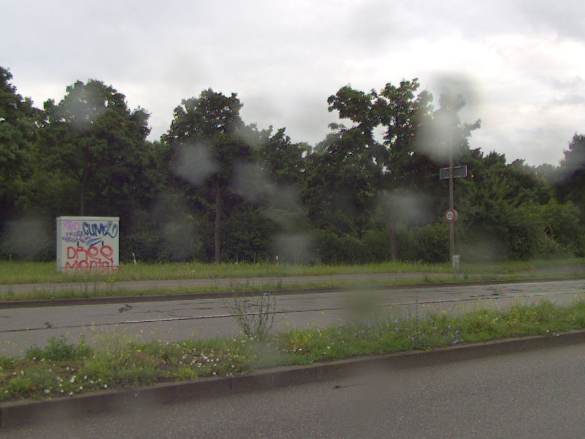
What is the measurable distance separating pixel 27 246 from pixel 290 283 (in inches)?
1437

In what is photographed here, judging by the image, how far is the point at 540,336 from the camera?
8385 mm

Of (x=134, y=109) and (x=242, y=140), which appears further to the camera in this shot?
(x=134, y=109)

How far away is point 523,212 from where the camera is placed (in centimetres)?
4619

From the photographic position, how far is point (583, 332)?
906 centimetres

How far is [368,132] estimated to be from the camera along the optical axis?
3992 centimetres

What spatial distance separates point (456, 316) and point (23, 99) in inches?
1292

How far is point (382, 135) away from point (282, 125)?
1778 cm

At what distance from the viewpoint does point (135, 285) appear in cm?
1461

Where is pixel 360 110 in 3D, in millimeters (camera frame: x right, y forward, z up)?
(4186, 38672, 6652)

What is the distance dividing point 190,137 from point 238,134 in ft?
10.2

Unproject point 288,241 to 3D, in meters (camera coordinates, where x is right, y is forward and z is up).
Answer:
(-0.41, 41.09, -1.44)

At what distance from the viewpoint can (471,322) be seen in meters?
8.20

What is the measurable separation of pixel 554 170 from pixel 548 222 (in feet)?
38.4

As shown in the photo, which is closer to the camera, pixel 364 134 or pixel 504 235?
pixel 364 134

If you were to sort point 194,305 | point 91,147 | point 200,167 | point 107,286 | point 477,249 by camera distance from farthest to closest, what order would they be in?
point 477,249 → point 91,147 → point 200,167 → point 107,286 → point 194,305

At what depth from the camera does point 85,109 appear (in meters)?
43.5

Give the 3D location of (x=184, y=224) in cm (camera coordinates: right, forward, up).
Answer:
(-785, 4200, -31)

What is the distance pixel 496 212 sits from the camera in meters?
45.1

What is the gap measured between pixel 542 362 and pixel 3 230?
170ft

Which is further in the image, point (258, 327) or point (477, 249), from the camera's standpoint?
point (477, 249)

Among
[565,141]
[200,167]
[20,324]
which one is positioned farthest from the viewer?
[565,141]

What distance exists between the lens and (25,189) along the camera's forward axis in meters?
48.6
